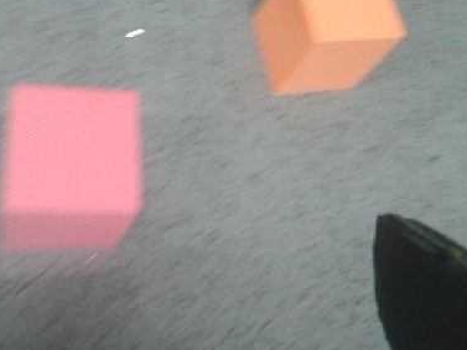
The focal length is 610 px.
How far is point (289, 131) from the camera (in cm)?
38.7
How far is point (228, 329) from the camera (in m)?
0.319
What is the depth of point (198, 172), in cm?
35.7
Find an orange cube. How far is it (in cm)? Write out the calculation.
Location: (328, 22)
Opposite edges: (258, 42), (395, 2)
Size in pixels = √((395 - 258)² + (42 - 2)²) = 143 px
True size ≈ 8.8 cm
Depth = focal length × true size / size in pixels = 610 × 8.8 / 143 = 37.5 cm
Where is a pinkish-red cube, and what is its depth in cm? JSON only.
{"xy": [72, 168], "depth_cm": 27.3}
